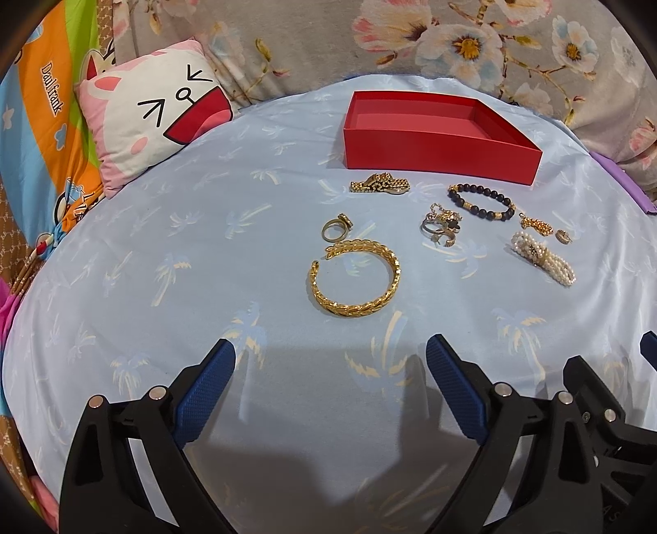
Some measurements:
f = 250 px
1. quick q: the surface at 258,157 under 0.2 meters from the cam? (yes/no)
No.
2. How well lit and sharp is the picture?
It is clear and evenly lit, with soft shadows near the gripper.
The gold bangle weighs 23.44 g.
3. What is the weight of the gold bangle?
23.44 g
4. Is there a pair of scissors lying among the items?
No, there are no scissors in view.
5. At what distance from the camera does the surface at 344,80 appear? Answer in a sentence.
From the lens, the surface at 344,80 is about 0.494 meters away.
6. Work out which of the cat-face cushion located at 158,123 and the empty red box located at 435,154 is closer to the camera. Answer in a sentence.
Comparing the cat-face cushion located at 158,123 with the empty red box located at 435,154, the nearer to the camera is the empty red box.
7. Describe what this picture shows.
Several pieces of jewellery and an open red box lie on a light blue patterned fabric surface, with a cat-face cushion and floral fabric behind them and black gripper jaws in front.
